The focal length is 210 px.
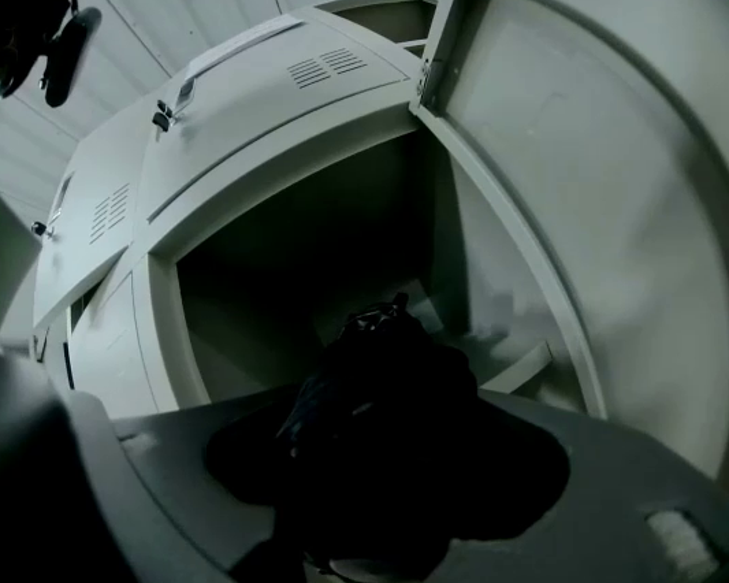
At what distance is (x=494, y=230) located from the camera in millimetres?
137

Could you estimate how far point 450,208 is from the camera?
0.186 meters

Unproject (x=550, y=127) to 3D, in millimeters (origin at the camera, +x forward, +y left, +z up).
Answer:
(54, -80, 72)

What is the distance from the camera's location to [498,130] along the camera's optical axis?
3.15 inches

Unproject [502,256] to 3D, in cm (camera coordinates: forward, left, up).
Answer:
(14.3, -11.0, 2.8)

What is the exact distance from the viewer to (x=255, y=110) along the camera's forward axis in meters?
0.130

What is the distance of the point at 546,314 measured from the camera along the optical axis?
117 mm

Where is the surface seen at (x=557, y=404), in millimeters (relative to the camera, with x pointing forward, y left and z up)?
(133, -178, -109)

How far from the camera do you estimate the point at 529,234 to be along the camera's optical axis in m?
0.087

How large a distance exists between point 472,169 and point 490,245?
76 mm

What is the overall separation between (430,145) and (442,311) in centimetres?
33.5

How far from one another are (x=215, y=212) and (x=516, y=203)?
0.660 feet

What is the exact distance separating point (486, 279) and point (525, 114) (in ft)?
0.499

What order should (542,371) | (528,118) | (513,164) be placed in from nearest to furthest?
(528,118)
(513,164)
(542,371)

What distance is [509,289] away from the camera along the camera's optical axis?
0.502ft

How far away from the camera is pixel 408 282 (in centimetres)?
49.8

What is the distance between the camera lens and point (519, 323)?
15.7 centimetres

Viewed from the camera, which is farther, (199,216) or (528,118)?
(199,216)

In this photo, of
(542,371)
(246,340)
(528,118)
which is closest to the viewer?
(528,118)

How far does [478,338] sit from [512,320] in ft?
0.386

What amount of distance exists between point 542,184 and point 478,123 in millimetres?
52

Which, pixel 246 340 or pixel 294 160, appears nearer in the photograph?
pixel 294 160
